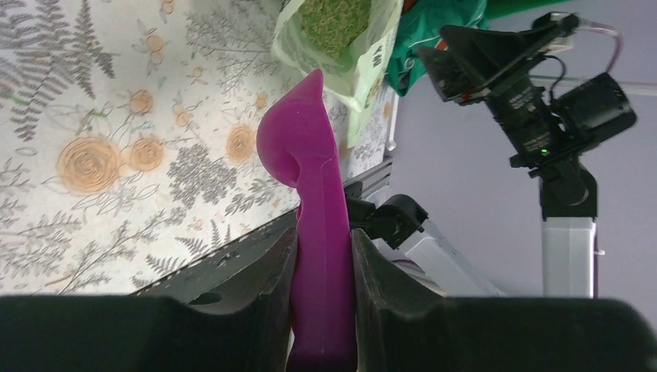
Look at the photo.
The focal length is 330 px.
(1) How far left or right of the fingertips is the light green bag at (363, 74)?
1) 1.3 inches to the right
2) 1.3 inches to the left
Solution: 1
(2) Determine if the end effector, advanced 1.1 inches along its pointing direction, would still be short of the purple scoop.
1) Yes
2) No
Solution: 1
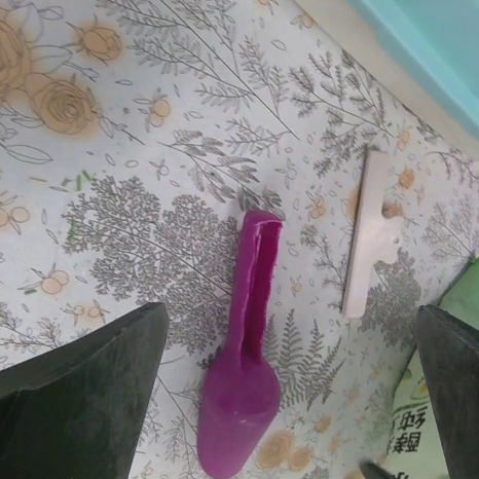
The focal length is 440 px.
(3) How far left or right of the fingertips is the purple scoop?
1) 1.5 inches to the left
2) 1.5 inches to the right
Solution: 1
(4) Determine if the end effector, advanced 2.8 inches along its pointing direction, would still be short of the purple scoop.
1) No
2) Yes
Solution: 1
